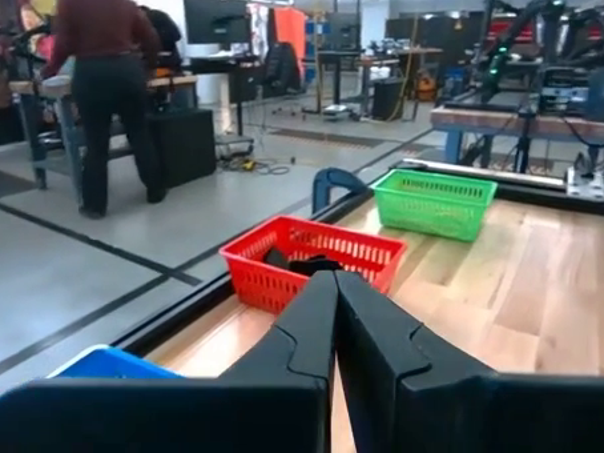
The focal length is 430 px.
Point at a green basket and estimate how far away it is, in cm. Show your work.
Location: (433, 204)
Opposite edges: (375, 196), (485, 212)
Span in the image = sqrt((485 - 375)^2 + (212 - 196)^2) = 111 px
True span: about 13.9 cm
Depth = focal length * true span / span in the image = 430 * 13.9 / 111 = 53.8 cm
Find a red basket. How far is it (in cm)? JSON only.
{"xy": [266, 285], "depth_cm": 39.2}
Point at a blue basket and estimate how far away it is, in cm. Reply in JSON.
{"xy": [101, 361], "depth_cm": 27.0}
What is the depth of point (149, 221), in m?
2.93
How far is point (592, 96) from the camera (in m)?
0.51
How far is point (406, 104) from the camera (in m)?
5.75
